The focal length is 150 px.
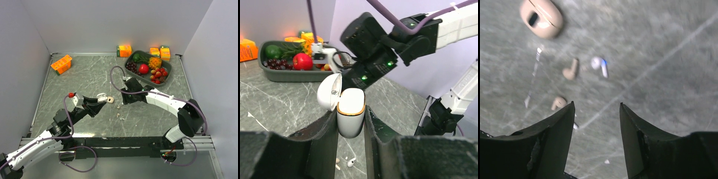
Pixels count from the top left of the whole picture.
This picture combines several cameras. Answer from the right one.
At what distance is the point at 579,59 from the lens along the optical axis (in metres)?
0.213

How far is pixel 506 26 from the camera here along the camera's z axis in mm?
217

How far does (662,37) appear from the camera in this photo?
18.4 cm

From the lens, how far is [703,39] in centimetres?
17.6

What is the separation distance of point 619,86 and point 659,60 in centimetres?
6.6

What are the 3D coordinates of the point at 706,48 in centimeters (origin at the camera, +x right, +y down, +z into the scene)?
(13.0, -4.9, 17.9)

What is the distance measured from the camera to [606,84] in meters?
0.217

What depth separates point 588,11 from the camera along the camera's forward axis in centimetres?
19.0

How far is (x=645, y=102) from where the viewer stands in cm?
21.6

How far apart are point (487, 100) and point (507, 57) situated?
0.336 feet

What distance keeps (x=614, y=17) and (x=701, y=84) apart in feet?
0.475

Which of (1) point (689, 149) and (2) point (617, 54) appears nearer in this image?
(1) point (689, 149)

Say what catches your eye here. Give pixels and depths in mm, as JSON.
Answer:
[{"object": "beige case", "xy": [541, 17], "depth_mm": 179}, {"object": "white earbud", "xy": [599, 65], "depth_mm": 204}, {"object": "table", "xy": [666, 56], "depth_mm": 190}]

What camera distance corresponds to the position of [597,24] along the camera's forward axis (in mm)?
193

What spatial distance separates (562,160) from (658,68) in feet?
0.525

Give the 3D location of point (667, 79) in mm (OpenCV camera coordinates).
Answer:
(91, -12, 199)

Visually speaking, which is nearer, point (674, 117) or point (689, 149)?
point (689, 149)

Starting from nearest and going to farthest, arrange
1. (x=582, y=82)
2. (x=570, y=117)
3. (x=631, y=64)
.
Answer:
1. (x=570, y=117)
2. (x=631, y=64)
3. (x=582, y=82)
